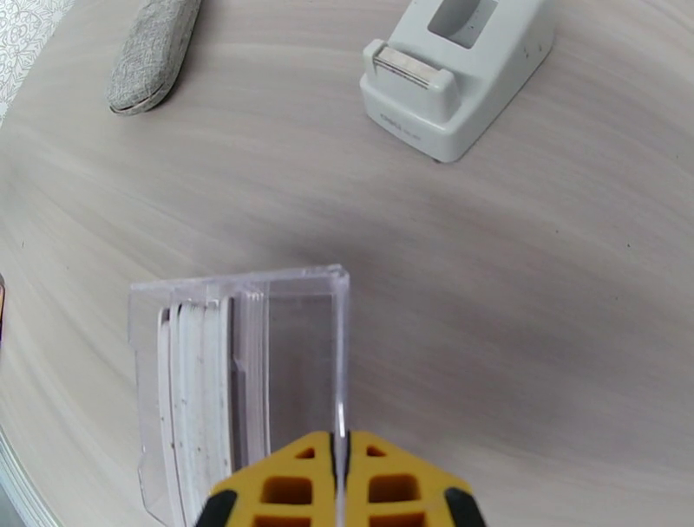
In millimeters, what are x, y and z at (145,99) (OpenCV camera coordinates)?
(-129, -109, 187)

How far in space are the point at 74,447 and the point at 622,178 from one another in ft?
1.28

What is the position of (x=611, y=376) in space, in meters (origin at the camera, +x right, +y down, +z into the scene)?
(0.111, 0.045, 0.114)

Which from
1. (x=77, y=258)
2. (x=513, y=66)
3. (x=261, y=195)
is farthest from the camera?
(x=77, y=258)

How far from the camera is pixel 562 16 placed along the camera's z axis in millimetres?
140

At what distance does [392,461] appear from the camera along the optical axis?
0.07 meters

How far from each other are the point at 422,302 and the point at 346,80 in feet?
0.38

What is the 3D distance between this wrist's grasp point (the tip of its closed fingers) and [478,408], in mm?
64

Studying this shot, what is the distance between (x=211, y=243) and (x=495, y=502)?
0.587 feet

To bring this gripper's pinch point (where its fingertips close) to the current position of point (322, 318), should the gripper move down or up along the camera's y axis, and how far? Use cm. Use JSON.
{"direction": "up", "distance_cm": 2.9}

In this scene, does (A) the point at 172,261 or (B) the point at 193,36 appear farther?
(B) the point at 193,36

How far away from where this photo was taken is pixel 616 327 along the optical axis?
117 millimetres

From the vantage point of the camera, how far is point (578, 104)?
5.26 inches

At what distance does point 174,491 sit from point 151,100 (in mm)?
220

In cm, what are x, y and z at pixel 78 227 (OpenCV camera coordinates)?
(-19.8, -3.0, 21.3)

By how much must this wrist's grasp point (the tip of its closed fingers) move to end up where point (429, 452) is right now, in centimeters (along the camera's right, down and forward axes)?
(3.2, 2.5, 4.1)

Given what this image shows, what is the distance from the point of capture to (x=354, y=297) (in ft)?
0.49

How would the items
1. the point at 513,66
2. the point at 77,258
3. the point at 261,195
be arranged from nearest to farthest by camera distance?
the point at 513,66 < the point at 261,195 < the point at 77,258

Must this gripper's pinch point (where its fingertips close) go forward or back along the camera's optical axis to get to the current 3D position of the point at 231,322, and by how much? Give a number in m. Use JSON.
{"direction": "forward", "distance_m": 0.028}

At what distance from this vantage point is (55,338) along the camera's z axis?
0.21 m

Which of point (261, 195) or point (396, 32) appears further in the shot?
point (261, 195)

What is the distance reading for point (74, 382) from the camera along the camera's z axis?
196 mm

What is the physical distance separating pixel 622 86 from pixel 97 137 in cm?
35.9

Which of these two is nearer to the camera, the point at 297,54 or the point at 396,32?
the point at 396,32

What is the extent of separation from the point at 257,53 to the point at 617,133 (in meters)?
0.20

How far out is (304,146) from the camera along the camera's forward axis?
16.6 centimetres

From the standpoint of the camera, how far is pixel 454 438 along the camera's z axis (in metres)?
0.13
